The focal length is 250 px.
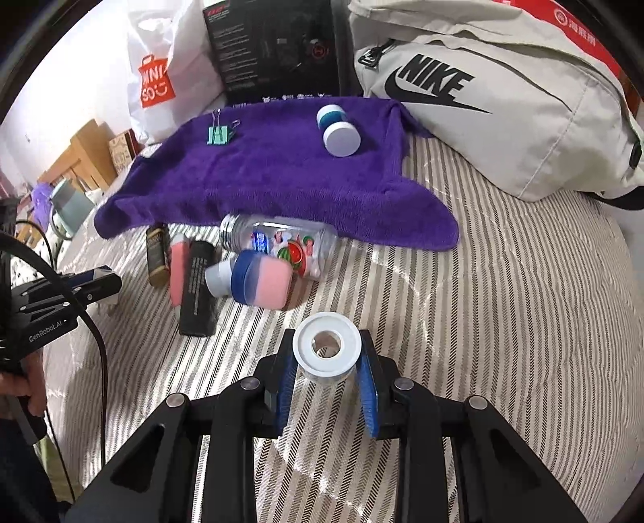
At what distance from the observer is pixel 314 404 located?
0.413ft

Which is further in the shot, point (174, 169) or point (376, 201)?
point (174, 169)

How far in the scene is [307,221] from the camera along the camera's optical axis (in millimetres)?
156

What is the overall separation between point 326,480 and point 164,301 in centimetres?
17.8

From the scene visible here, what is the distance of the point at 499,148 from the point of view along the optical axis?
0.556ft

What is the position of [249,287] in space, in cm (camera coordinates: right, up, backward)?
(-4.8, -0.8, -14.6)

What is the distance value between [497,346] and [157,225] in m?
0.316

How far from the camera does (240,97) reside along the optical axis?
340mm

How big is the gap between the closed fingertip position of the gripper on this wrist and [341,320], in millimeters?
32

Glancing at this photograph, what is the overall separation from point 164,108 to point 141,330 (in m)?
0.388

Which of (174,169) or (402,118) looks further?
(174,169)

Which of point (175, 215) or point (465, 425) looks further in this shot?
point (175, 215)

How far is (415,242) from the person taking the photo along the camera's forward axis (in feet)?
0.552

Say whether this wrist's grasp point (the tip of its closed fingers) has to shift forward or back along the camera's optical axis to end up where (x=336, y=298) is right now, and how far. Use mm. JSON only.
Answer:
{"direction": "forward", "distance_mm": 31}

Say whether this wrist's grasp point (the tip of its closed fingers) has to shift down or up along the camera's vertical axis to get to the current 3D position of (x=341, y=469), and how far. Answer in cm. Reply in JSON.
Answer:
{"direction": "down", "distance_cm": 6.9}

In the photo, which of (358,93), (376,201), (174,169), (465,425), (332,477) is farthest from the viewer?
(358,93)

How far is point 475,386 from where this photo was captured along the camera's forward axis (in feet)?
0.389

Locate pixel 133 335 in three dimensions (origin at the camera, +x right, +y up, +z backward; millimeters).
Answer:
(-165, -52, -159)

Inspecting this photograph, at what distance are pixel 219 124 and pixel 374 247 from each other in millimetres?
313

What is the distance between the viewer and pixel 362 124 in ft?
0.864

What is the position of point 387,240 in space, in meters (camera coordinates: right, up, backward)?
(0.043, 0.024, -0.174)

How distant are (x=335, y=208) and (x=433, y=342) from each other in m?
0.106

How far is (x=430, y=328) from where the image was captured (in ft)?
0.468

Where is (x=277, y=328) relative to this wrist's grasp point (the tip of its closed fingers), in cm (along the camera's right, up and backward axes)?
(-3.3, 0.2, -2.4)

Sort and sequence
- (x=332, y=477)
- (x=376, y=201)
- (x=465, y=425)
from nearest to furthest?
(x=465, y=425) → (x=332, y=477) → (x=376, y=201)

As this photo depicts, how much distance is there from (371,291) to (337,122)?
0.593 ft

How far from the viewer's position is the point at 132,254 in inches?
8.29
